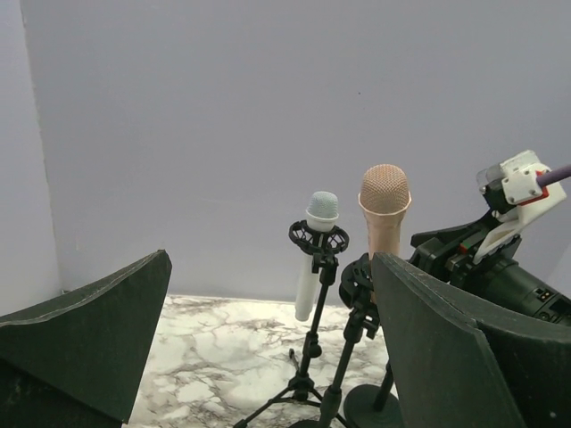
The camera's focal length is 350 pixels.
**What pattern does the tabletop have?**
It has a white marble look with irregular grey and brownish veins.

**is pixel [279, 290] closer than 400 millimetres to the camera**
Nope

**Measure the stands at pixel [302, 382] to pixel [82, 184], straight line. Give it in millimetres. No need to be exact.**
Estimated: 553 millimetres.

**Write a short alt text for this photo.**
Two microphones, one white and one pinkish-tan, held in black stands in front of a plain pale wall, with dark gripper fingers in the foreground.

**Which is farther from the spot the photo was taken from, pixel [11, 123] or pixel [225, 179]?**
My answer is pixel [225, 179].

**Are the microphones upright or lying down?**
Upright, held in stands

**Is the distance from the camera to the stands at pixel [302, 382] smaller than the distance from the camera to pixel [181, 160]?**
Yep

